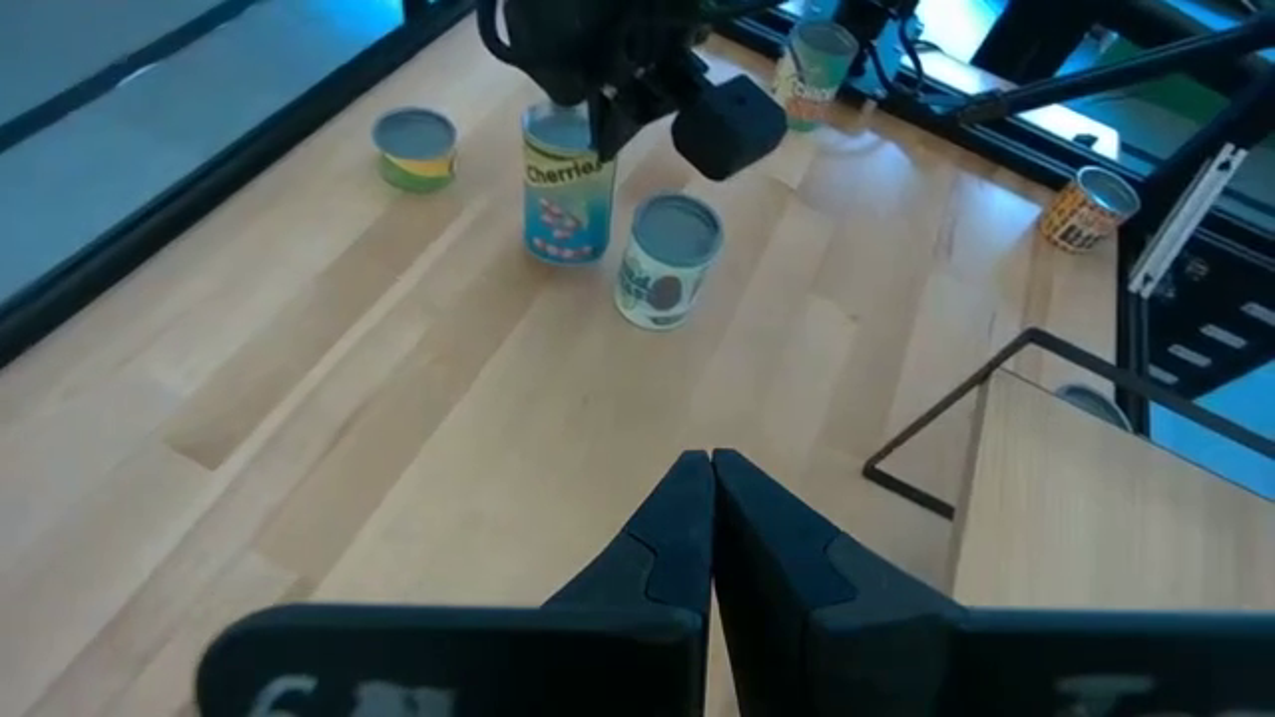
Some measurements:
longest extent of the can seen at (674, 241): 99 mm
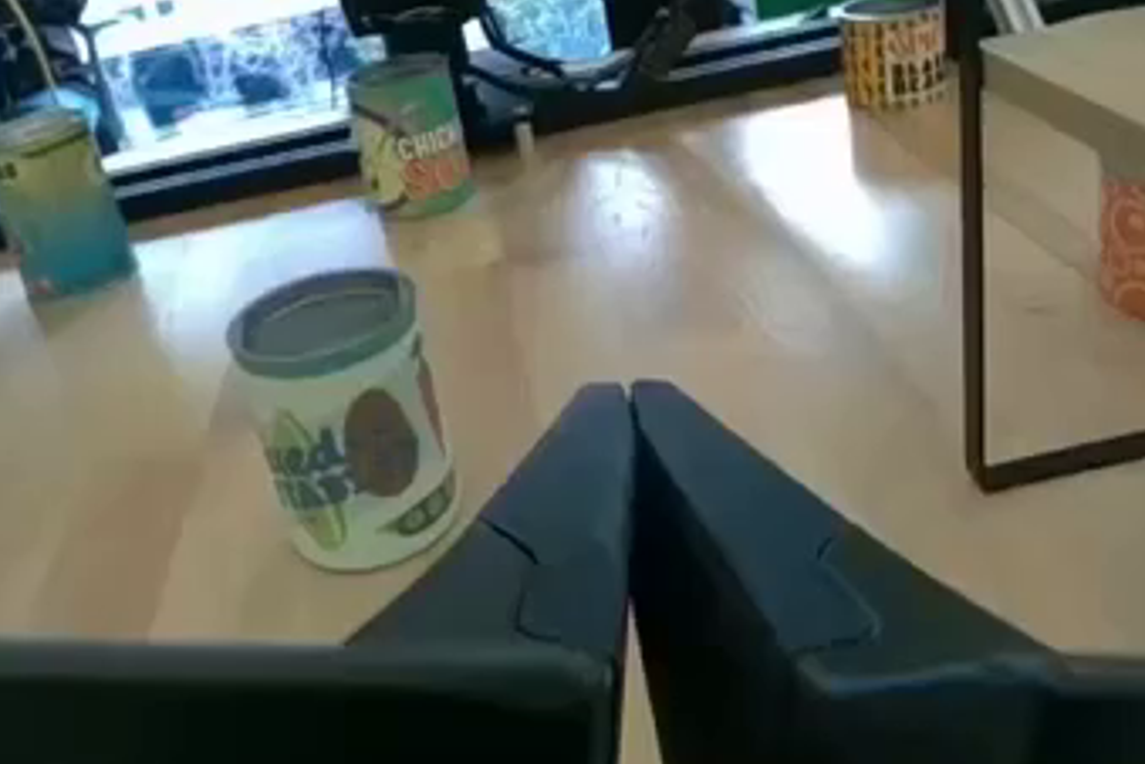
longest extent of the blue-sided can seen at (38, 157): 107 mm
